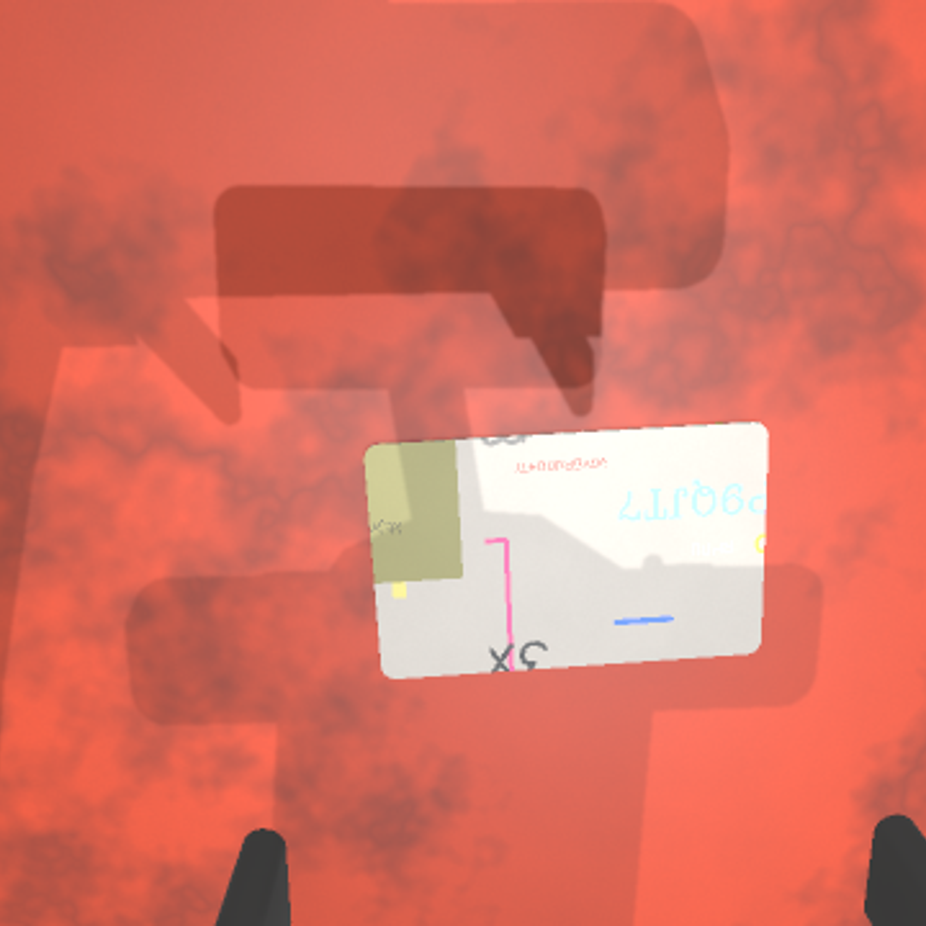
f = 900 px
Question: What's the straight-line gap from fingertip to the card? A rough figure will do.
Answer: 11 centimeters.

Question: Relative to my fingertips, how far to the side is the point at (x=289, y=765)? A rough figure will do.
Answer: Left: 5 centimeters.

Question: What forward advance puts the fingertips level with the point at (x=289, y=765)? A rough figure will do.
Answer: 10 centimeters.

